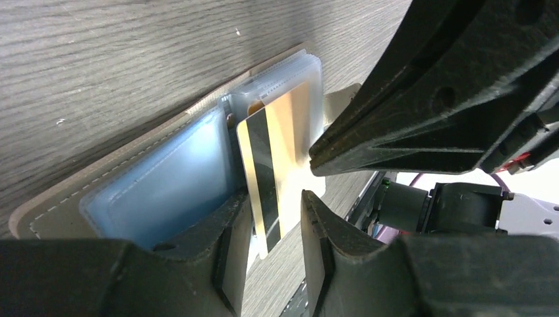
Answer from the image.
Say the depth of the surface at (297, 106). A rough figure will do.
Around 15 cm
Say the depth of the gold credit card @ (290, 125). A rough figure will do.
Around 14 cm
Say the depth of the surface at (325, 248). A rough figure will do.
Around 8 cm
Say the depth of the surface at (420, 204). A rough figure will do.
Around 36 cm
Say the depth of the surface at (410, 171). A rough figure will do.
Around 15 cm
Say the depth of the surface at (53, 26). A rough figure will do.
Around 7 cm
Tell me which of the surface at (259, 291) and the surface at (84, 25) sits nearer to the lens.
The surface at (84, 25)
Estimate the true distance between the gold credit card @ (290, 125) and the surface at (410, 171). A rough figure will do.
Around 7 cm
